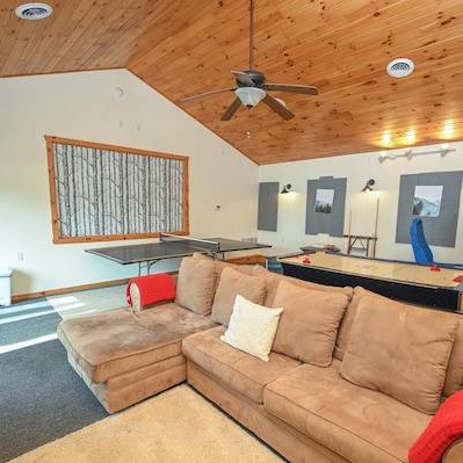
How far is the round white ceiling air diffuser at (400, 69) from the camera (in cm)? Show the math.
Edge pixels: (386, 67), (415, 67)
Actual size: about 34.4 cm
Size in the image = 415 - 386 = 29 px
Focal length: about 310 px
Distance = focal length * actual size / size in the image = 310 * 34.4 / 29 = 367.7 cm
